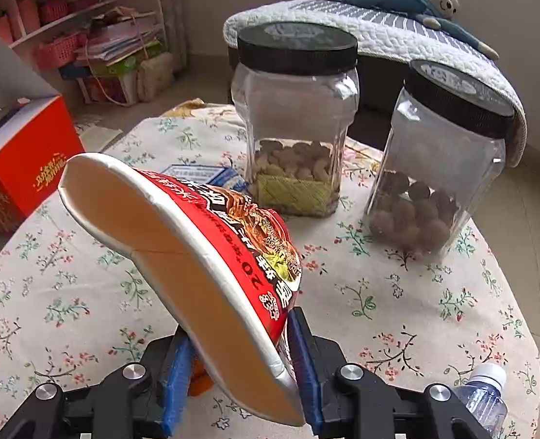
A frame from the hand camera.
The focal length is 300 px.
depth from camera for the spot at pixel (x=439, y=235)

~24.0 centimetres.

What's the depth of the spot at pixel (x=292, y=66) in this frame?

~17.8 centimetres.

10 centimetres — is the spot at pixel (x=50, y=308) closer than that to the camera? Return a boolean.

False

How far from the spot at pixel (x=269, y=164) is the spot at pixel (x=292, y=66)?

~9.4 centimetres.

What's the as-the-crow-flies distance from the spot at pixel (x=435, y=97) to the spot at pixel (x=50, y=308)?

~35.9 centimetres.

Is the spot at pixel (x=435, y=97) more in the foreground than the spot at pixel (x=269, y=164)? Return a boolean.

True

